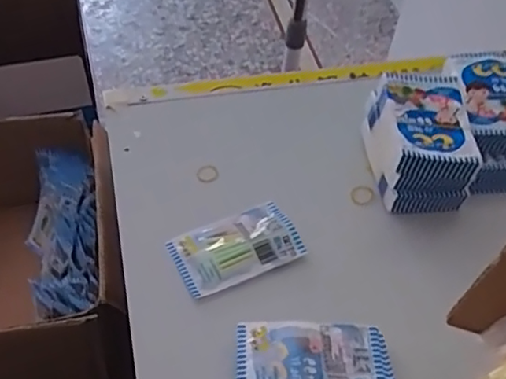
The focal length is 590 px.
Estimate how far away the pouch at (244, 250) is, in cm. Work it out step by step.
Opposite edges: (178, 272), (294, 226)
Actual span ≈ 10.5 cm
Span in the image = √((294 - 178)² + (272 - 226)²) = 125 px
Distance from the camera = focal length · actual span / span in the image = 590 · 10.5 / 125 = 49.6 cm
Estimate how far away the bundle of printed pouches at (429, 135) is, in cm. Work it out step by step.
Opposite edges: (417, 73), (417, 214)
Actual span ≈ 12.6 cm
Span in the image = 214 - 73 = 141 px
Distance from the camera = focal length · actual span / span in the image = 590 · 12.6 / 141 = 52.7 cm
